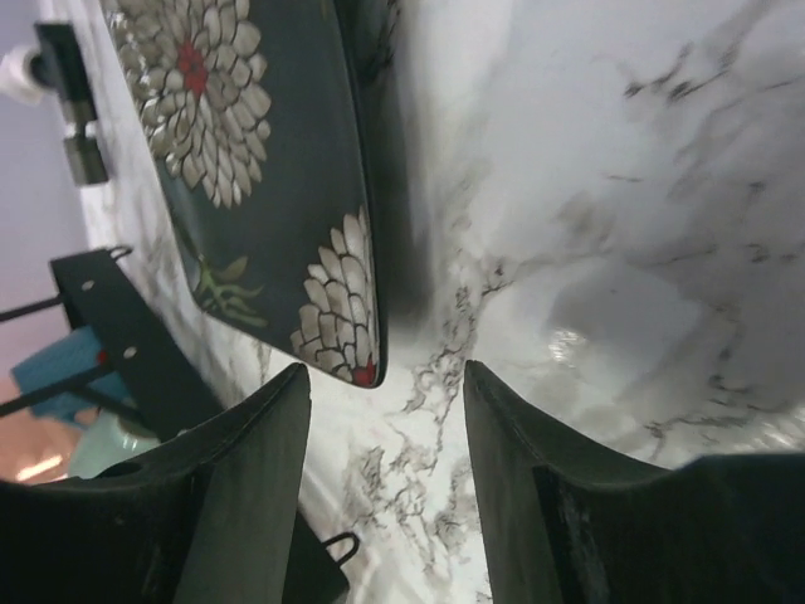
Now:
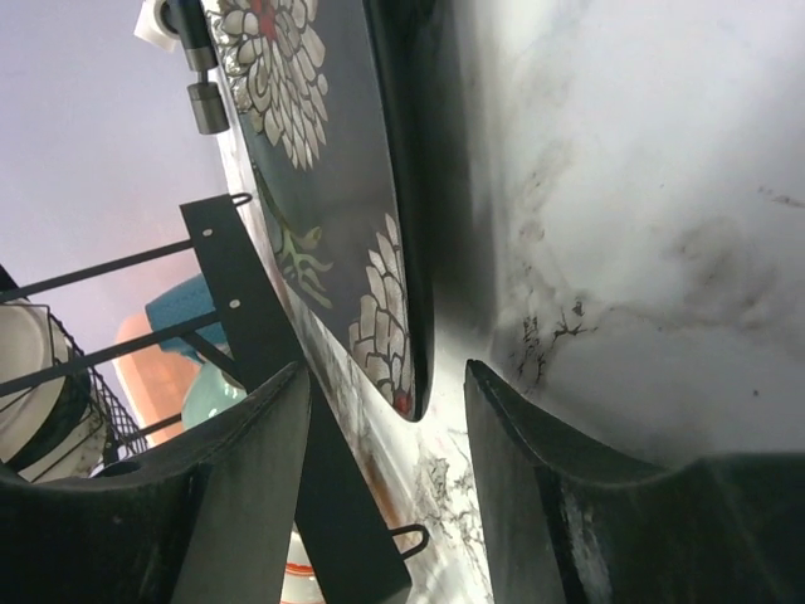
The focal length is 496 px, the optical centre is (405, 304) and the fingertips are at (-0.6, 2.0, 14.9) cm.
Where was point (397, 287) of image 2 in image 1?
[342, 289]
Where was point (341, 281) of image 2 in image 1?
[275, 299]
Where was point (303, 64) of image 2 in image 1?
[240, 115]
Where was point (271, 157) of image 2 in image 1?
[193, 198]
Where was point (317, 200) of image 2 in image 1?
[244, 233]
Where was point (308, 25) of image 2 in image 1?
[252, 83]
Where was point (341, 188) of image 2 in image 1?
[276, 217]
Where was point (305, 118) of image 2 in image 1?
[235, 161]
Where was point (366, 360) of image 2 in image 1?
[316, 356]
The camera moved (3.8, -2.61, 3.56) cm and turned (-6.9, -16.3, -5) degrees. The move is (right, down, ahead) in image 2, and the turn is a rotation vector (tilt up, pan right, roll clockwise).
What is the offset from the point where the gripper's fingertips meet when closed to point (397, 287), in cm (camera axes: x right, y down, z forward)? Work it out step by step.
In image 1: (342, 289)
Lens distortion: small
With the camera's turn undone = (342, 289) rotated by (6.9, 16.3, 5) degrees = (488, 229)
Parallax in x = 488 − 397 = 91 px
Pixels from centre = 488 − 405 = 83 px
Depth = (focal length × move right − pixels from centre × move ahead) / parallax = (496 × 3.8 − 83 × 3.56) / 91 = (1884.8 − 295.48) / 91 = 1589.32 / 91 = 17.5 cm
Right of the camera = (x − centre x) × depth / focal length = (397 − 405) × 17.5 / 496 = -0.3 cm
Down from the camera = (y − centre y) × depth / focal length = (287 − 304) × 17.5 / 496 = -0.6 cm
Offset = (right, down, depth) − fingertips = (-0.3, -0.6, 17.5) − (-0.6, 2.0, 14.9) = (0.3, -2.6, 2.6) cm
Is that point where the fingertips would close? no
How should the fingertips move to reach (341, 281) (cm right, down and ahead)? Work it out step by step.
In image 1: (275, 299)
Lens distortion: small
With the camera's turn undone = (275, 299) rotated by (6.9, 16.3, 5) degrees = (422, 235)
Parallax in x = 422 − 341 = 81 px
Pixels from centre = 422 − 405 = 17 px
Depth = (focal length × move right − pixels from centre × move ahead) / parallax = (496 × 3.8 − 17 × 3.56) / 81 = (1884.8 − 60.52) / 81 = 1824.28 / 81 = 22.5 cm
Right of the camera = (x − centre x) × depth / focal length = (341 − 405) × 22.5 / 496 = -2.9 cm
Down from the camera = (y − centre y) × depth / focal length = (281 − 304) × 22.5 / 496 = -1.0 cm
Offset = (right, down, depth) − fingertips = (-2.9, -1.0, 22.5) − (-0.6, 2.0, 14.9) = (-2.3, -3.0, 7.6) cm
Is that point where the fingertips would close? no
